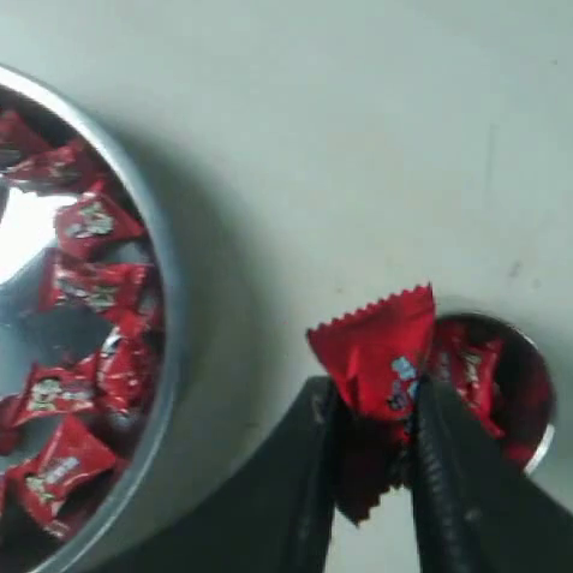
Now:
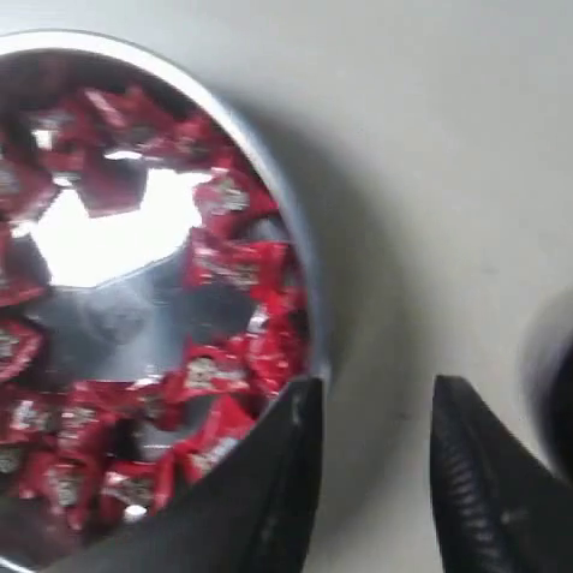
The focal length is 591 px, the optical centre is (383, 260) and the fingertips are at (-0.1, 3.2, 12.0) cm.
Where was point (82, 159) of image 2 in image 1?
out of view
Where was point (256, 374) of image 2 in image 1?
[104, 393]
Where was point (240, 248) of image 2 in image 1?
[100, 270]
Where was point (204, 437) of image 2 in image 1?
[44, 459]
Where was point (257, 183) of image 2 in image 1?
[126, 207]
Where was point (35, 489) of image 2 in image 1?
out of view
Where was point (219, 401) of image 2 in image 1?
[62, 422]
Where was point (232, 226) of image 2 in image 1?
[94, 249]
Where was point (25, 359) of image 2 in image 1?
out of view
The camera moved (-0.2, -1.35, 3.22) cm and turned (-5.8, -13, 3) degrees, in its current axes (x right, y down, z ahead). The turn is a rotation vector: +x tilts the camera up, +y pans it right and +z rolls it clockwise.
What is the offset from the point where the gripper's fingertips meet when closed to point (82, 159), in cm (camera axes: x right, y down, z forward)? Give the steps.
Match in image 1: out of view, so can't triangulate
Depth by eye ≈ 26.1 cm
Right of the camera = (x - centre x) · depth / focal length = (82 - 383) · 26.1 / 591 = -13.3 cm
Down from the camera = (y - centre y) · depth / focal length = (159 - 260) · 26.1 / 591 = -4.5 cm
From the fingertips = (right, down, depth) - fingertips = (-13.3, -4.5, 26.1) - (-0.1, 3.2, 12.0) = (-13.2, -7.7, 14.1) cm
Between the fingers? no
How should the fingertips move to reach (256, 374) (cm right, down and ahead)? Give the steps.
Match in image 1: (104, 393)
Lens distortion: small
Without the rotation = (104, 393) rotated by (5.8, 13, -3) degrees = (263, 334)
Parallax in y = 334 - 374 = -40 px
Pixels from centre = 334 - 260 = 74 px
Depth = (focal length · move down - pixels from centre · move ahead) / parallax = (591 · (-1.35) - 74 · 3.22) / (-40) = (-797.85 - 238.28) / (-40) = -1036.13 / (-40) = 25.9 cm
Right of the camera = (x - centre x) · depth / focal length = (256 - 383) · 25.9 / 591 = -5.6 cm
Down from the camera = (y - centre y) · depth / focal length = (374 - 260) · 25.9 / 591 = 5.0 cm
From the fingertips = (right, down, depth) - fingertips = (-5.6, 5.0, 25.9) - (-0.1, 3.2, 12.0) = (-5.5, 1.8, 13.9) cm
Between the fingers? no
